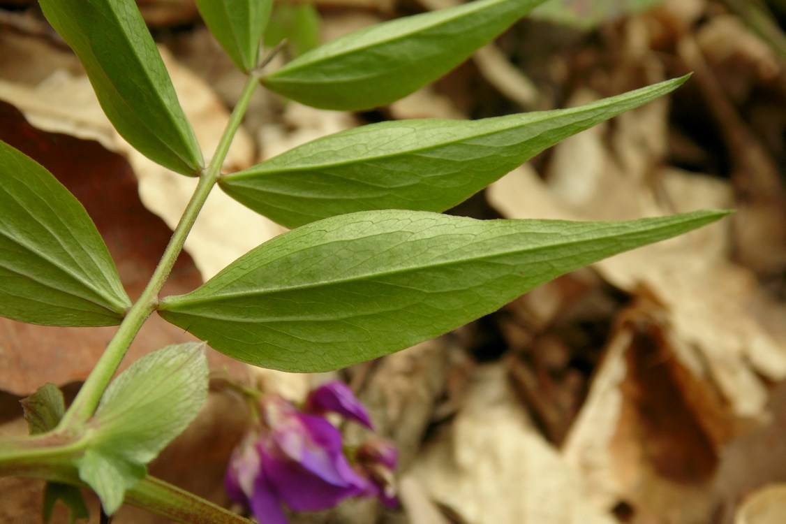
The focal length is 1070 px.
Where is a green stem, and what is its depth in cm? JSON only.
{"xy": [158, 279], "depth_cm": 10.9}
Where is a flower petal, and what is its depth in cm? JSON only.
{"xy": [309, 464], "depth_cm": 13.7}
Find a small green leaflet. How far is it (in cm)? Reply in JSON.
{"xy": [391, 281], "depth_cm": 10.5}
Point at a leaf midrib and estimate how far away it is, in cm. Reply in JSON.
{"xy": [401, 270], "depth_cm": 10.4}
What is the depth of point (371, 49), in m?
0.135
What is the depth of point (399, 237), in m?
0.105
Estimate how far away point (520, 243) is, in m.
0.103
